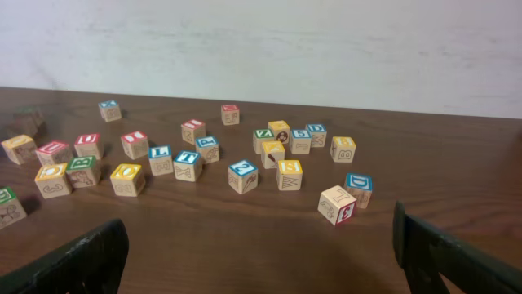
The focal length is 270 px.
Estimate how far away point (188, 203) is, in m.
0.334
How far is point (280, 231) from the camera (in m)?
0.302
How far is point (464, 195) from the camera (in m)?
0.366
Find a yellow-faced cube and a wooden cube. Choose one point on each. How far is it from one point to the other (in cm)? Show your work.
Yellow-faced cube: pixel (19, 146), depth: about 37.9 cm
Wooden cube: pixel (336, 207), depth: about 30.0 cm
Difference in the image plane: about 44.0 cm
Depth difference = 37.9 - 30.0 = 7.9 cm
Total distance = sqrt(difference in the image plane^2 + depth difference^2) = sqrt(44.0^2 + 7.9^2) = 44.7 cm
